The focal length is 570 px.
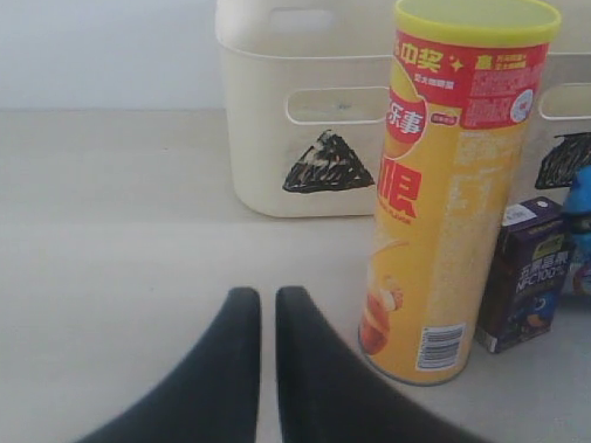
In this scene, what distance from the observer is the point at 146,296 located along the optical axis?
0.401 meters

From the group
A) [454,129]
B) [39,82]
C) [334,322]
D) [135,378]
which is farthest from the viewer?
[39,82]

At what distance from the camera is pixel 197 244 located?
1.486ft

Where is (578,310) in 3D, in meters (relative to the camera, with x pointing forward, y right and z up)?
(0.404, 0.190, -0.059)

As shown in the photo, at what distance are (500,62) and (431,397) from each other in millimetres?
196

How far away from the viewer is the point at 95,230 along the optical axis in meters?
0.466

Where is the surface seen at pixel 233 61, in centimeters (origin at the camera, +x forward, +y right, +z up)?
(41.1, -4.5, 11.6)

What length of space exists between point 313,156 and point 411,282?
0.170m

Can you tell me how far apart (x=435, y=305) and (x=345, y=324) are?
3.55 inches

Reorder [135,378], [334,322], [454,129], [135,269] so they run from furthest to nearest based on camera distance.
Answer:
[135,269] → [334,322] → [135,378] → [454,129]

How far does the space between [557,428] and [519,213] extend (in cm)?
11.7

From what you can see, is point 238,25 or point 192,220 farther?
point 238,25

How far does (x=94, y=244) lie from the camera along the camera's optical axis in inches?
17.68

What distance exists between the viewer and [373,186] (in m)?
0.469

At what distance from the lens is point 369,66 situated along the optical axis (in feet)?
1.300

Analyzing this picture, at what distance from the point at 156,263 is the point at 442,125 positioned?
25.9 centimetres

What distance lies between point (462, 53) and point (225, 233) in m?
0.280

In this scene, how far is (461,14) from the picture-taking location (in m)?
0.235

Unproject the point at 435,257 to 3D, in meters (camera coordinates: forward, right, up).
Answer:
(0.289, 0.069, -0.018)

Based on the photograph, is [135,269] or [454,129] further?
[135,269]

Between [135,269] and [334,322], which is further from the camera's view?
[135,269]

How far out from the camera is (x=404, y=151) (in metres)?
0.266

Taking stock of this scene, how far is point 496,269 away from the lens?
0.330 m
